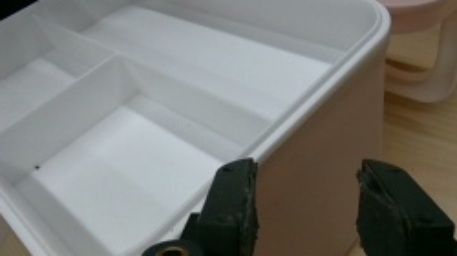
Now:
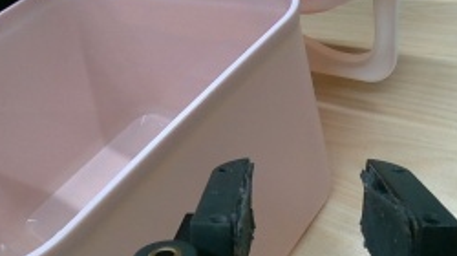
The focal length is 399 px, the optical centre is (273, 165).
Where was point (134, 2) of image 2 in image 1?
[201, 0]
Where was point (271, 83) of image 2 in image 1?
[353, 108]
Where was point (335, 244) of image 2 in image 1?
out of view
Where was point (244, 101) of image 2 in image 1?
[328, 125]
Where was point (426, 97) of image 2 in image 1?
out of view
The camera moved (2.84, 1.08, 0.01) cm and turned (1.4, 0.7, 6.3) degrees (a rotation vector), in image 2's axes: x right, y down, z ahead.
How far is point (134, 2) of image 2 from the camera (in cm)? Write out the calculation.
In image 1: (201, 0)
Lens distortion: small
Corrected for the turn = (201, 0) rotated by (-1.4, -0.7, -6.3) degrees = (180, 20)
Disparity in x = 180 - 134 = 46 px
Pixels from centre = 180 - 273 = -93 px
Depth = (focal length × move right - pixels from centre × move ahead) / disparity = (399 × 2.84 - (-93) × 0.01) / 46 = (1133.16 - (-0.93)) / 46 = 1134.09 / 46 = 24.7 cm
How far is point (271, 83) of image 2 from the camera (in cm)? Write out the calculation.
In image 1: (353, 108)
Lens distortion: small
Corrected for the turn = (353, 108) rotated by (-1.4, -0.7, -6.3) degrees = (342, 110)
Disparity in x = 342 - 271 = 71 px
Pixels from centre = 342 - 273 = 69 px
Depth = (focal length × move right - pixels from centre × move ahead) / disparity = (399 × 2.84 - 69 × 0.01) / 71 = (1133.16 - 0.69) / 71 = 1132.47 / 71 = 16.0 cm
